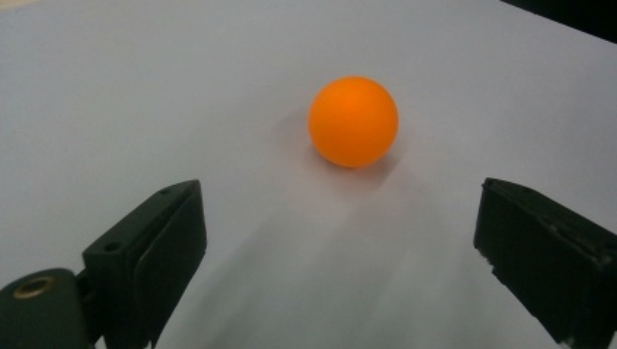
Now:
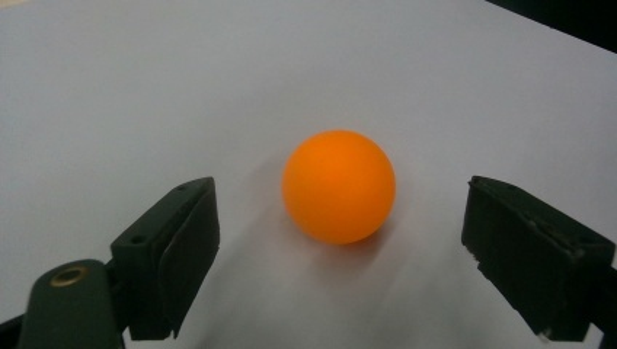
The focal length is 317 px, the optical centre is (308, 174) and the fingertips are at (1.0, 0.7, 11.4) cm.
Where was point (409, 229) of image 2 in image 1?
[410, 163]
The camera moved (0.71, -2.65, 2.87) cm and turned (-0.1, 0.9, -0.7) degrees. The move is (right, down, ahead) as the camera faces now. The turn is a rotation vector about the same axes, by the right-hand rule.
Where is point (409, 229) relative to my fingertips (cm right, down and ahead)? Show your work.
Same point in image 1: (410, 163)
Lens distortion: small
Corrected for the turn = (410, 163) rotated by (0.1, -0.9, 0.7) degrees = (405, 164)
Shift in y = 164 - 229 = -65 px
Pixels from centre = 164 - 174 = -10 px
Depth = (focal length × move down - pixels from centre × move ahead) / shift = (317 × (-2.65) - (-10) × 2.87) / (-65) = (-840.05 - (-28.7)) / (-65) = -811.35 / (-65) = 12.5 cm
Right of the camera = (x - centre x) × depth / focal length = (409 - 308) × 12.5 / 317 = 4.0 cm
Down from the camera = (y - centre y) × depth / focal length = (229 - 174) × 12.5 / 317 = 2.2 cm
Offset = (right, down, depth) - fingertips = (4.0, 2.2, 12.5) - (1.0, 0.7, 11.4) = (3.0, 1.5, 1.1) cm
Between the fingers? maybe
